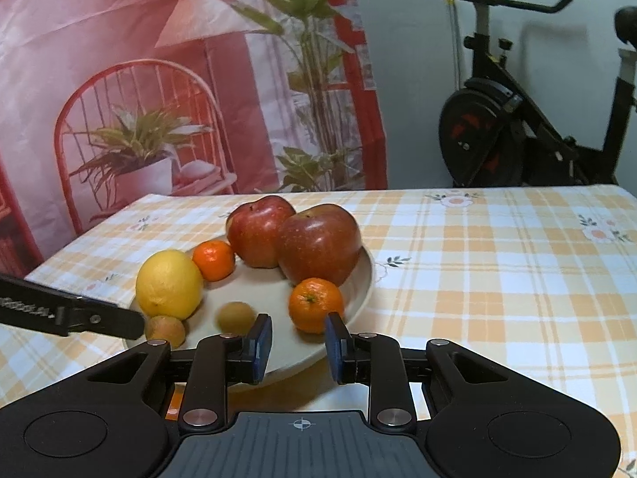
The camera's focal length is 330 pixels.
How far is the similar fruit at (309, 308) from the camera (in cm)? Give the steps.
Actual span ≈ 3.5 cm
Endpoints: (293, 322), (337, 287)
Apparent span = √((337 - 293)² + (322 - 287)²) = 56 px
Depth = focal length · actual span / apparent span = 330 · 3.5 / 56 = 20.6 cm
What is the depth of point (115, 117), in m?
0.613
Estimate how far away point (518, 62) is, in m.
0.982
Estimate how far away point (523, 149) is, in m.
0.911
